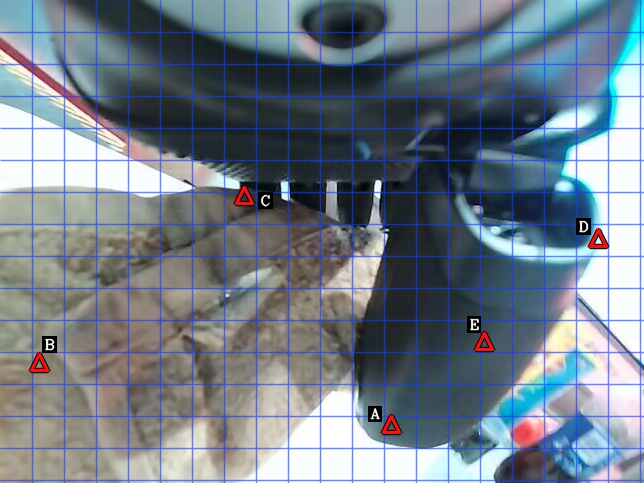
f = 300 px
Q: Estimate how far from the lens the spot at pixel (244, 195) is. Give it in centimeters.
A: 11.3
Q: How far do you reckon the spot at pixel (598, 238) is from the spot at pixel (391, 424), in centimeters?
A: 6.8
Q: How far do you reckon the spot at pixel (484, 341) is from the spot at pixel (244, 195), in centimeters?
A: 9.1
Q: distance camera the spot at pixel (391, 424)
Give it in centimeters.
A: 8.7
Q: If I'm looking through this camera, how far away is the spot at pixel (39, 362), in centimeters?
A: 7.9
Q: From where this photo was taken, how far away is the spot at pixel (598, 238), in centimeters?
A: 6.3
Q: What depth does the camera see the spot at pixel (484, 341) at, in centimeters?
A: 6.5
